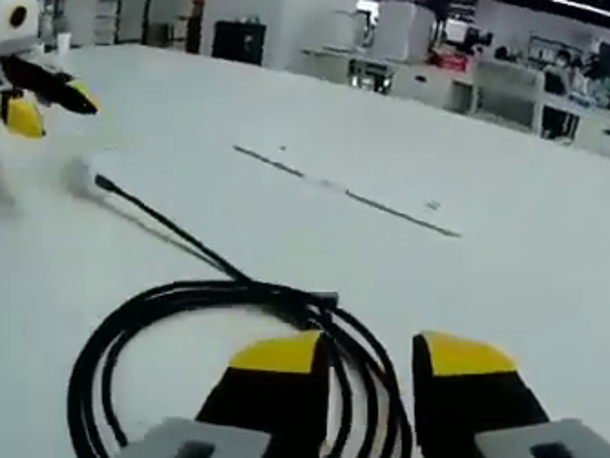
### So how far away from us is the point at (216, 114) in this picture? No need to be exact.
62 cm.

### I'm wondering how far the point at (536, 19) is from the point at (311, 134). No need to be exact.
530 cm.

### Please tell me the depth of the point at (536, 19) as seen from the camera. No need to be exact.
395 cm.

### camera to the point at (519, 128) distance pls
No need to be exact.
166 cm.

### Pick the farther one: the point at (585, 343) or the point at (311, 134).
The point at (311, 134).

### How far is the point at (216, 114) located from the point at (585, 343)? No need to be exact.
60 cm.

### distance camera the point at (596, 84)
No need to be exact.
383 cm.

